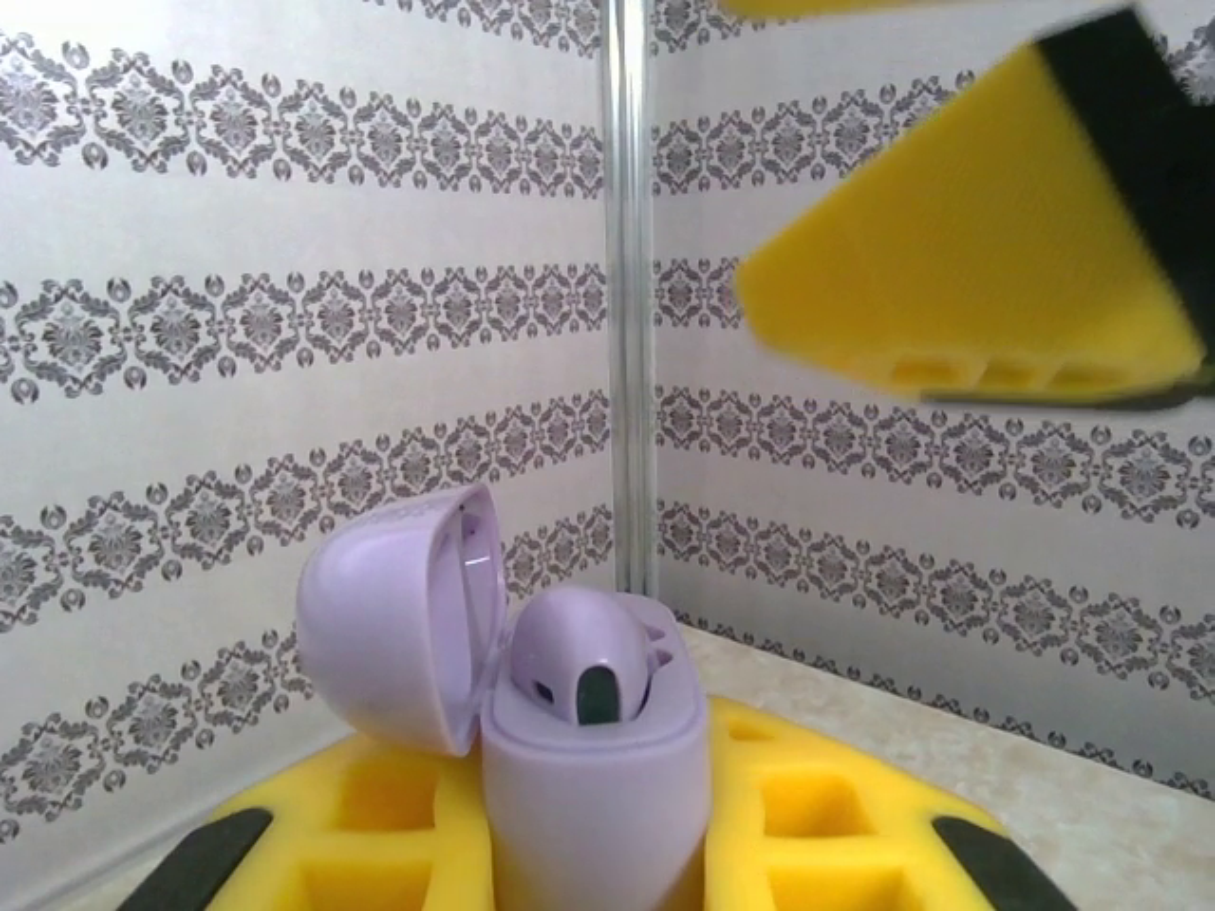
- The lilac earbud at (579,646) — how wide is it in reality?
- The lilac earbud at (579,646) measures 0.013 m across.
